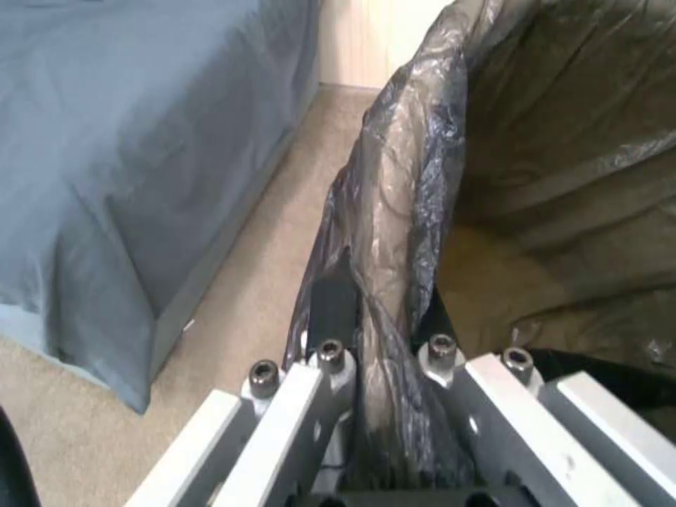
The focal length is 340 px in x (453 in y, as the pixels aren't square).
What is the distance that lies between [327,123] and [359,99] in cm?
12.4

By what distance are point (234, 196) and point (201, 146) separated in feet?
0.338

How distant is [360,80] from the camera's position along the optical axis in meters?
0.985

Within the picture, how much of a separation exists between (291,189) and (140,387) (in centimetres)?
47.0

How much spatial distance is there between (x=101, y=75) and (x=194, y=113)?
0.126 m

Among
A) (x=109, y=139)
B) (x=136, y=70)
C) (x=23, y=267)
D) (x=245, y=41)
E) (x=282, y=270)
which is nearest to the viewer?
(x=23, y=267)

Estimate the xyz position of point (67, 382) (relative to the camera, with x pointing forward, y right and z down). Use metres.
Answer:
(0.597, -0.463, 0.157)

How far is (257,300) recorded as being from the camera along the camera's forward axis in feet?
2.126

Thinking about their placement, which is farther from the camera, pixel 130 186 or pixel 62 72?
pixel 62 72

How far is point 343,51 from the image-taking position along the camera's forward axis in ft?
3.115

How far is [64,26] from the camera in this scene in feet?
1.862

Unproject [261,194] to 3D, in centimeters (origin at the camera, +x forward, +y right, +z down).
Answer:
(80.0, -17.1, -11.2)

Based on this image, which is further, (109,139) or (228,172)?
(228,172)

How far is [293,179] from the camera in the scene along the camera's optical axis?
818 millimetres

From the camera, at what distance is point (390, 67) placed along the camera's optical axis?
36.93 inches

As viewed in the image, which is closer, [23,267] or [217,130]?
[23,267]

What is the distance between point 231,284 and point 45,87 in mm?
349

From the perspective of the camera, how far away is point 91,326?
0.380m

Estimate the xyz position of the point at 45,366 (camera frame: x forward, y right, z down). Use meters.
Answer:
(0.614, -0.515, 0.141)

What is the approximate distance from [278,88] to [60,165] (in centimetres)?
39.2

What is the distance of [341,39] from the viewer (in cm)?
93.2

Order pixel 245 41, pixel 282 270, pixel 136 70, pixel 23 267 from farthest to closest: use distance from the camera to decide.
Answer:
pixel 282 270 > pixel 245 41 > pixel 136 70 > pixel 23 267

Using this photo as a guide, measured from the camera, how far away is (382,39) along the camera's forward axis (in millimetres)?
896
